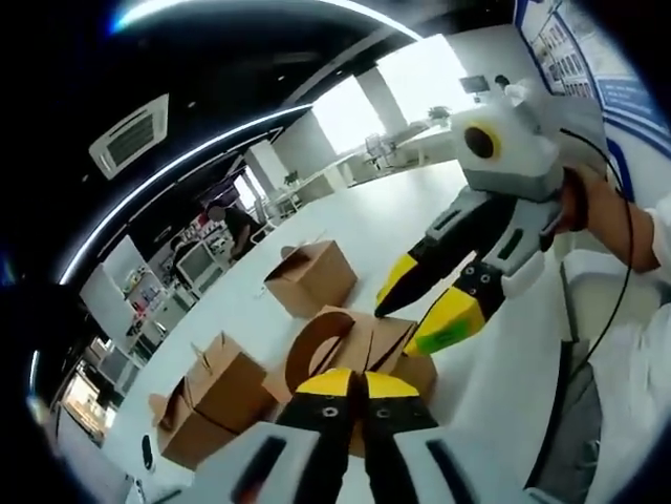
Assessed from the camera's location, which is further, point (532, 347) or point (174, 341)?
point (174, 341)

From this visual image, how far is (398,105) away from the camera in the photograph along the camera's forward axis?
11.192 ft

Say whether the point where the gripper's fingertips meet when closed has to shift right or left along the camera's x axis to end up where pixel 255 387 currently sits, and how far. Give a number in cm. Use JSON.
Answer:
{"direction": "left", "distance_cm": 11.2}

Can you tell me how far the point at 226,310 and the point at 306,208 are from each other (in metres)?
0.820

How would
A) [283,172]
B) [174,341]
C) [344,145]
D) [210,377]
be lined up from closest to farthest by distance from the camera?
1. [210,377]
2. [174,341]
3. [344,145]
4. [283,172]

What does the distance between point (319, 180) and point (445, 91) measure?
302.0 centimetres

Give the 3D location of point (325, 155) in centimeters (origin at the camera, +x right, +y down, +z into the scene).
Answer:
(-65.0, -282.6, 490.2)

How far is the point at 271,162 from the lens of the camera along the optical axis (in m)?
4.973

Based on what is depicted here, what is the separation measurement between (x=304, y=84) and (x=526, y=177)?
16.424 feet

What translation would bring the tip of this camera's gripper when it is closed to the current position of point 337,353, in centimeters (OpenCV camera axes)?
(-0.8, 0.6, 2.0)

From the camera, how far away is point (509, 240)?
0.352 feet

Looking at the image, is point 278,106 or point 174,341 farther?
point 278,106

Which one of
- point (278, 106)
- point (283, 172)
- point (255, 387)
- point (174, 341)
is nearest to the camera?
point (255, 387)

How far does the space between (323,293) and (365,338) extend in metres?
0.170

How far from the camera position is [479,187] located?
14.4cm

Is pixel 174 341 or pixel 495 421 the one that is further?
pixel 174 341

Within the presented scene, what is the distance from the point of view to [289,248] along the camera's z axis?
0.316 metres

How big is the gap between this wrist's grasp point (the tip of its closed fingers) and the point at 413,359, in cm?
4.9

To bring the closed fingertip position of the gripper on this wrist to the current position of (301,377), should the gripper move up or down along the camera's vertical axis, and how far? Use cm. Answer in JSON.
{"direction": "down", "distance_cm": 2.2}

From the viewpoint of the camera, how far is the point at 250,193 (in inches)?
207.94

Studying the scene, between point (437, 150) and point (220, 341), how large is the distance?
2399 millimetres

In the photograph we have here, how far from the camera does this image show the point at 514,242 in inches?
4.09

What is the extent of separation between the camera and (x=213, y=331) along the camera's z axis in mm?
493

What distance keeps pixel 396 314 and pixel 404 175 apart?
27.68 inches

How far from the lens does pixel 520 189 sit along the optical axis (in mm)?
105

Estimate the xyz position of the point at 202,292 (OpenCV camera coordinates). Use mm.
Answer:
(-1733, 251, 2141)

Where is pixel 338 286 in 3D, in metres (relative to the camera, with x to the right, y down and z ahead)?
(-0.021, 0.023, 0.331)
